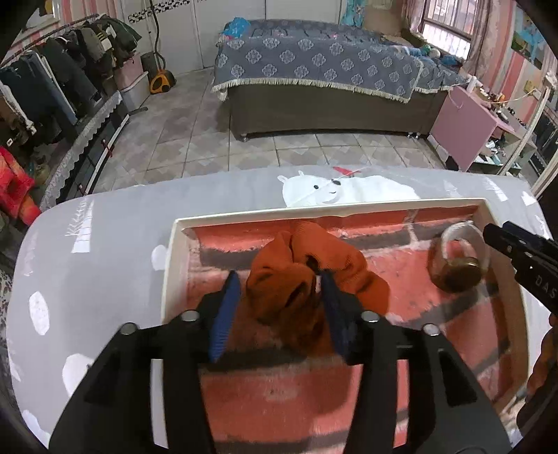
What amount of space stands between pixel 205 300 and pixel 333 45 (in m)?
1.314

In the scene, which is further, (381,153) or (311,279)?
(381,153)

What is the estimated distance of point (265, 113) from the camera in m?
1.236

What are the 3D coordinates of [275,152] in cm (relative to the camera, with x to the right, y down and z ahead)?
(-2.3, -45.8, 135.5)

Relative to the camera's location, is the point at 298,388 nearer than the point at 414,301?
Yes

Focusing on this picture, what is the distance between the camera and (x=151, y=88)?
78.13 inches

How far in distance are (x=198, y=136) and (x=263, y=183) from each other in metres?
1.522

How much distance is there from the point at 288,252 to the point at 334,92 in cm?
133.2

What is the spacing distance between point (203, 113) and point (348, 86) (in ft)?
4.093

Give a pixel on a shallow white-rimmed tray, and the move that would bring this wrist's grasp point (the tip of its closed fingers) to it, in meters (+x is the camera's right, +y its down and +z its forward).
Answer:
[169,265], offset (-0.076, -0.005, 0.004)

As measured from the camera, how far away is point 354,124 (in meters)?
1.371

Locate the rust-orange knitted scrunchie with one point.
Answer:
(303, 276)

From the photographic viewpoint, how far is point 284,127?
1360mm

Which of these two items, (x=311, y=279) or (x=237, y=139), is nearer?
(x=311, y=279)

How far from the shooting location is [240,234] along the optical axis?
172 millimetres

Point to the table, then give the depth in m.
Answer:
[105,244], 0.171 m

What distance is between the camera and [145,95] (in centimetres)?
195.5

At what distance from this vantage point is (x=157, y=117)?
1696mm

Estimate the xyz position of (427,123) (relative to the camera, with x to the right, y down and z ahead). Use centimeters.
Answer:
(124.8, -83.5, 135.2)

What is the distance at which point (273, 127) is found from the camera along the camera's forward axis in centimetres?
135.1
